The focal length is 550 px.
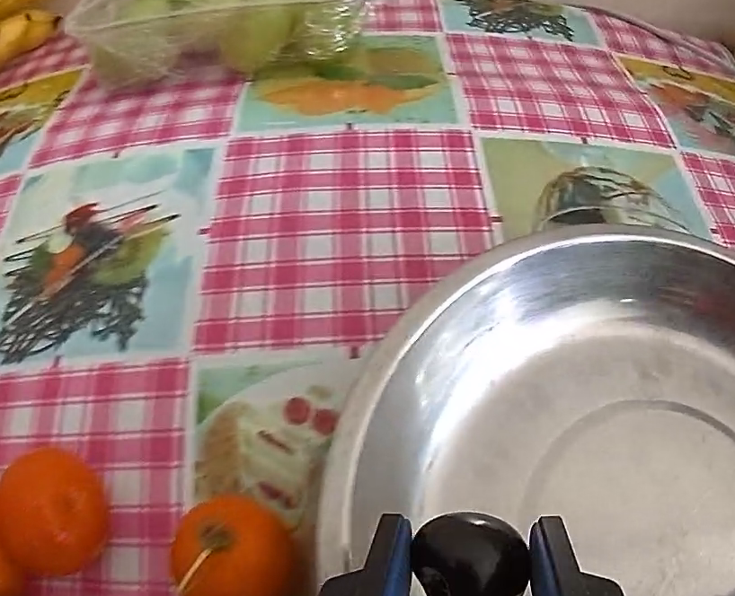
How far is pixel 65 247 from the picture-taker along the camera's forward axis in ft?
0.762

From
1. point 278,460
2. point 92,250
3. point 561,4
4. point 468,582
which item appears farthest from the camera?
point 561,4

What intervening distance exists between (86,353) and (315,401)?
0.318 feet

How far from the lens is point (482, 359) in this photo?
184 mm

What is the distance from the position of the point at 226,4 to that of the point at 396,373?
22.1cm

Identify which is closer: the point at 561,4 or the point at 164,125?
the point at 164,125

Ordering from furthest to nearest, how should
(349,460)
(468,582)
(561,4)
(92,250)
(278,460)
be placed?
(561,4)
(92,250)
(278,460)
(349,460)
(468,582)

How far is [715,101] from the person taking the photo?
0.317m

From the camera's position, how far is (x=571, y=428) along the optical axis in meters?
0.180

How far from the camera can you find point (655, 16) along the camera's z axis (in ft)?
1.261

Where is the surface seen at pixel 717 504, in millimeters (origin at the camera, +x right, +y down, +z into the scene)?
(126, 73, 160)

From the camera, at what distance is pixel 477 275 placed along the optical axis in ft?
0.579

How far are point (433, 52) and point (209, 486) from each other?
11.18 inches

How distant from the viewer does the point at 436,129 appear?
0.889ft

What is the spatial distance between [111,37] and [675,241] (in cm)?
29.7

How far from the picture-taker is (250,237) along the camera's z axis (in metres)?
0.231

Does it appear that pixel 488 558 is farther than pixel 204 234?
No

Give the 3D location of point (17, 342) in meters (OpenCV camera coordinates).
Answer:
(-0.152, 0.012, 0.203)

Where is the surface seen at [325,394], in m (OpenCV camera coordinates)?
(-0.015, 0.033, 0.188)

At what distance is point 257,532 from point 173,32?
259mm

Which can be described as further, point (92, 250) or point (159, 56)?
point (159, 56)

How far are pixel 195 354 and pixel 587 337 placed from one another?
0.483ft

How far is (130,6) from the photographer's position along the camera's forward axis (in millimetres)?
303
